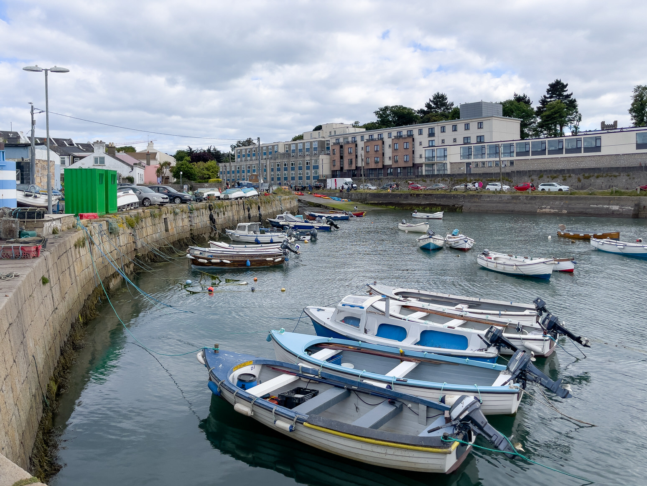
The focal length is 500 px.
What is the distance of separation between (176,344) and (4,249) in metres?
5.88

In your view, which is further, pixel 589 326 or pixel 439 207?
pixel 439 207

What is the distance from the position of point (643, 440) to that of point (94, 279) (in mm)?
20471

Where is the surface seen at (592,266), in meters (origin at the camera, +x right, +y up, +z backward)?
(17.02, -1.48, -31.44)

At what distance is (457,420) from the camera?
9112 millimetres

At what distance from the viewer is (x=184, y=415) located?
11931 millimetres

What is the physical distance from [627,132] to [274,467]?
250 ft

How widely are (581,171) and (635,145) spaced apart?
24.0 ft

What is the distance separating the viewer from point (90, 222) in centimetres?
2416

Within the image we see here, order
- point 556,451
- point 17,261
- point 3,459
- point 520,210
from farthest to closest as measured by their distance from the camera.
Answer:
1. point 520,210
2. point 17,261
3. point 556,451
4. point 3,459

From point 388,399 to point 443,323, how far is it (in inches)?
246

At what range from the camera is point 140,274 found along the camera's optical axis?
28.0m

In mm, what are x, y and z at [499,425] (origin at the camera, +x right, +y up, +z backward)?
(4038, -4189, -11383)

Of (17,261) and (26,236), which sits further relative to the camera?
(26,236)

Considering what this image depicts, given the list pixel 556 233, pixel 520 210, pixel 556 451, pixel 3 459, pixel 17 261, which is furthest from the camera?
pixel 520 210

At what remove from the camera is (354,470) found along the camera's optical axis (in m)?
9.65

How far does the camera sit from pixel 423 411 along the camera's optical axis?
10.0 metres

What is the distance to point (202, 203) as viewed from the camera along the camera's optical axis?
1790 inches

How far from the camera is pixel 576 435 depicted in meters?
11.2

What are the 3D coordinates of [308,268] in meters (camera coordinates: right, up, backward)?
(-0.95, -1.62, -31.54)

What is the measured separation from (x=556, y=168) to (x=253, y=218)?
48800 mm

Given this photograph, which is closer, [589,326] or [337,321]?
[337,321]

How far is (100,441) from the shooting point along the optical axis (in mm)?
10689
